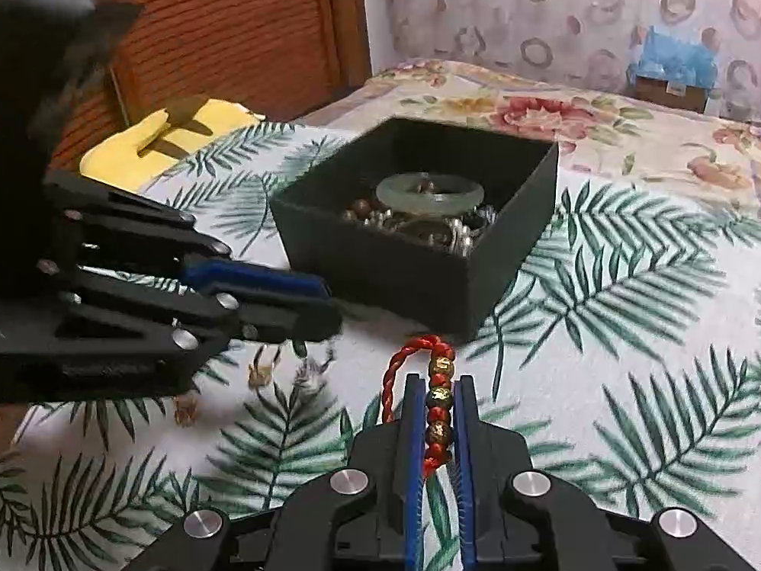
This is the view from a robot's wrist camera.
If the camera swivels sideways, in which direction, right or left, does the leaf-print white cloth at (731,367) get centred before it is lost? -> right
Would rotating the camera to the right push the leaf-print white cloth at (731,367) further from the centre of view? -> no
